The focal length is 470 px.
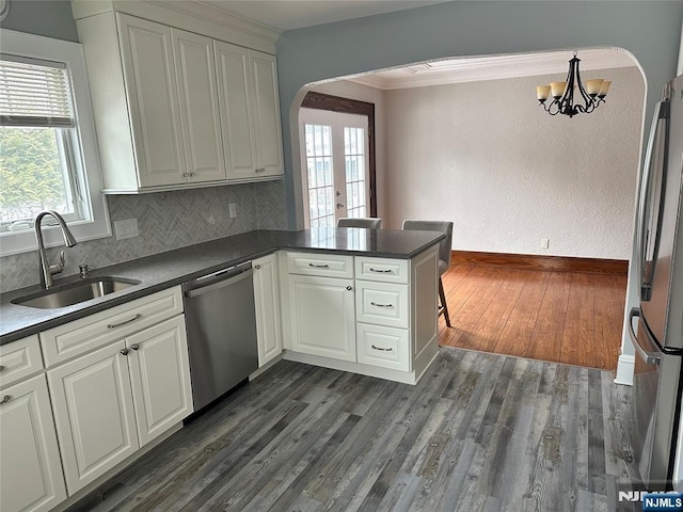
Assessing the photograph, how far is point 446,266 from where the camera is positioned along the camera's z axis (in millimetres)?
3908

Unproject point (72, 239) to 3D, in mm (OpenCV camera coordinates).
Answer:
(-1269, -78, 2211)

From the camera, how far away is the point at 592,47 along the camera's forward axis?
8.60 ft

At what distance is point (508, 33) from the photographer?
9.15ft

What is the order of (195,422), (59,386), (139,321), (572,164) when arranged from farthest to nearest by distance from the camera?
(572,164) → (195,422) → (139,321) → (59,386)

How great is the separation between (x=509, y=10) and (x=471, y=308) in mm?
2620

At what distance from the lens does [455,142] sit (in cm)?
600

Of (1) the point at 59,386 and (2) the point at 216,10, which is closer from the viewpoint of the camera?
(1) the point at 59,386

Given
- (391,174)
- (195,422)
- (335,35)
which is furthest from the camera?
(391,174)

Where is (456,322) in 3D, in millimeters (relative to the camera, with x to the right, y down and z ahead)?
(1011, 588, 4137)

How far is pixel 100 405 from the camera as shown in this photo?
6.76 ft

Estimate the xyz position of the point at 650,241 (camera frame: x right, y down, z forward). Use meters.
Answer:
(1.32, -0.06, 2.00)

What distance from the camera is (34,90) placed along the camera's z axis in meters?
2.35

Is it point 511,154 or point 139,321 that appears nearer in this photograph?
point 139,321

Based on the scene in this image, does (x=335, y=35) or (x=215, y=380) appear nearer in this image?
(x=215, y=380)

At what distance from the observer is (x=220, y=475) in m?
2.23

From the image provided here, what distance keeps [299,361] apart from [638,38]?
2843 mm

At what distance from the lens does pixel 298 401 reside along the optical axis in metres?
2.88

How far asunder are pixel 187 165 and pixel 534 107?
14.1ft

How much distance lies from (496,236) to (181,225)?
164 inches

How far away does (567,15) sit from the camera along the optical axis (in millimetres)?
2629

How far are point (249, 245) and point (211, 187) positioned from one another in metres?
0.56

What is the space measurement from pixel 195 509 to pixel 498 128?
521 cm
